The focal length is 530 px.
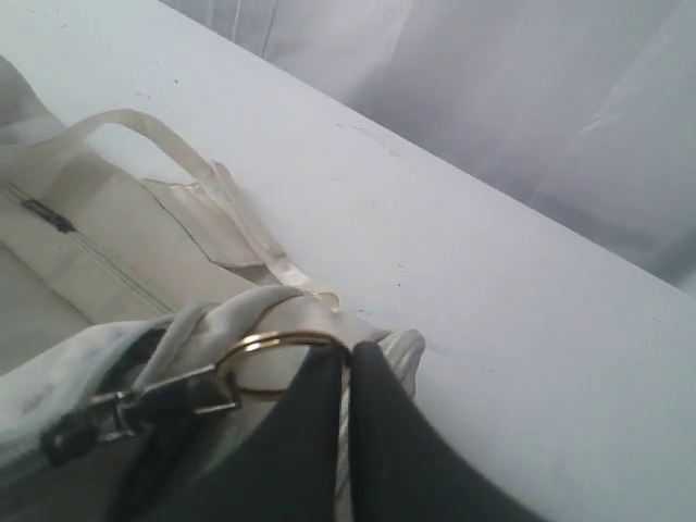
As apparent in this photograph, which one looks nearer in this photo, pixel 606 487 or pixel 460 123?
pixel 606 487

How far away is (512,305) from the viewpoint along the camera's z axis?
1.762 ft

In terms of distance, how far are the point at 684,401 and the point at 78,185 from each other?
22.79 inches

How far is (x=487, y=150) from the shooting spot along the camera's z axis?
0.71 metres

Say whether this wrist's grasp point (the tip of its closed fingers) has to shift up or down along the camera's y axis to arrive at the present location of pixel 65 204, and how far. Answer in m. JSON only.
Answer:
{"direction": "up", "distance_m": 0.057}

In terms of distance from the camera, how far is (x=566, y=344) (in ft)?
1.72

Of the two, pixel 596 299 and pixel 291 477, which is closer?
pixel 291 477

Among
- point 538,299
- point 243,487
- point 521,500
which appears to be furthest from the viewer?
point 538,299

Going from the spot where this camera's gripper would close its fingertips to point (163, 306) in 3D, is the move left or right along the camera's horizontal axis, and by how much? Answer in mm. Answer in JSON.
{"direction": "left", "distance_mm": 129}

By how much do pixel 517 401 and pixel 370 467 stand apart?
42.7 cm

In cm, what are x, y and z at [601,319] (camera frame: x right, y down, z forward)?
(26.7, 8.4, 56.5)

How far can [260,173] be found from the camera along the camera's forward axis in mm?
549

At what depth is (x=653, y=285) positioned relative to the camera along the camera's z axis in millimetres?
631

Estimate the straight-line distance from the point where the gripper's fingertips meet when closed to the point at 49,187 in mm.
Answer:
365

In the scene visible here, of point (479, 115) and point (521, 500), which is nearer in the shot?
point (521, 500)

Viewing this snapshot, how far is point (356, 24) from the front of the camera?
681mm

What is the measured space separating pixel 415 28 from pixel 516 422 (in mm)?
455

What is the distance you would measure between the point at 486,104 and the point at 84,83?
1.504 feet

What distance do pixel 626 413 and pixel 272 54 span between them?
0.62 m

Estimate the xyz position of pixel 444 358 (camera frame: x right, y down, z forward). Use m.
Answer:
(0.086, 0.104, 0.469)

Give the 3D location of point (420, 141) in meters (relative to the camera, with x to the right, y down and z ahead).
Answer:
(0.103, -0.135, 0.743)

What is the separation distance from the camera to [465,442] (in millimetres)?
423

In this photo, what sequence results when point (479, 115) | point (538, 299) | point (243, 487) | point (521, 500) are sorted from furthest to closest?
point (479, 115), point (538, 299), point (521, 500), point (243, 487)

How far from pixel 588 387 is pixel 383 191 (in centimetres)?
27.9

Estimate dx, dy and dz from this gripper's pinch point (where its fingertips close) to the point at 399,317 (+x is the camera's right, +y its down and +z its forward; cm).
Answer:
(4.9, 3.8, 36.3)

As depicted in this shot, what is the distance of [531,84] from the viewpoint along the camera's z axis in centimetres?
63.3

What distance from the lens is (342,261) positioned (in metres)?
0.51
